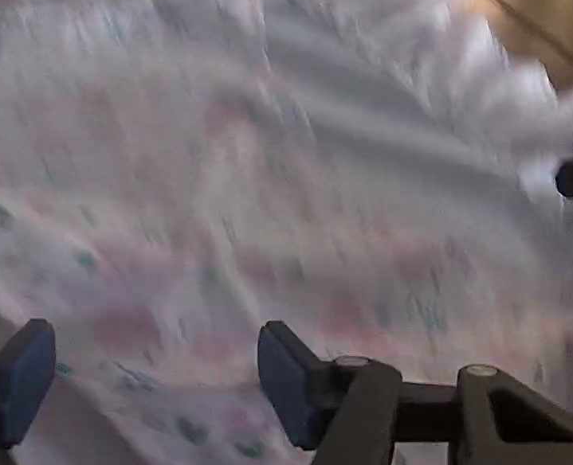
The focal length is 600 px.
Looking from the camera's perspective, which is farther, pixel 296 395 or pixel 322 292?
pixel 322 292

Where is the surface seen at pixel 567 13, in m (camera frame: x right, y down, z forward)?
(0.278, -0.197, 0.494)

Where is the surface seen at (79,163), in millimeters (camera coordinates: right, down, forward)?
(-79, -26, 218)

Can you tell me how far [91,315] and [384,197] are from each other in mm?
128

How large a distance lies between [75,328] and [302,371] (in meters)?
0.093

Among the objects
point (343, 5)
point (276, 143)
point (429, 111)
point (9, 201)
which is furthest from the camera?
point (343, 5)

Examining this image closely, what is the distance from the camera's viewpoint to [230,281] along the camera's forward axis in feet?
0.628

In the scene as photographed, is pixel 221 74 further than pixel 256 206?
Yes

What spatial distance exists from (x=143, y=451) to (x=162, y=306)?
4.8 centimetres

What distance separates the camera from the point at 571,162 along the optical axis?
0.251 meters

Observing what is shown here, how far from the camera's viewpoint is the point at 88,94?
0.813 ft

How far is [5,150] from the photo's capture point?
8.40 inches

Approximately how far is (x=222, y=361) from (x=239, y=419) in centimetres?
2.0

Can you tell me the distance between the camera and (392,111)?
0.284m

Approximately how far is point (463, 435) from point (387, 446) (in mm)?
13

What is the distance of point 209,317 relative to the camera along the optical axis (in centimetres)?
18.0

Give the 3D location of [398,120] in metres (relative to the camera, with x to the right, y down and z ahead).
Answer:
(0.055, -0.053, 0.280)

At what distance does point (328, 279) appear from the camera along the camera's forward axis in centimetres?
20.4

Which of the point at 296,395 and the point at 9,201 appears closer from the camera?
the point at 296,395

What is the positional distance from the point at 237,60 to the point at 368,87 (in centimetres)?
6.7

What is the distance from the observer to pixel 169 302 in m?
0.181

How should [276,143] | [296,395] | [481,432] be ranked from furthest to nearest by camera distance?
[276,143] → [296,395] → [481,432]

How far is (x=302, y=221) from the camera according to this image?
0.725 ft
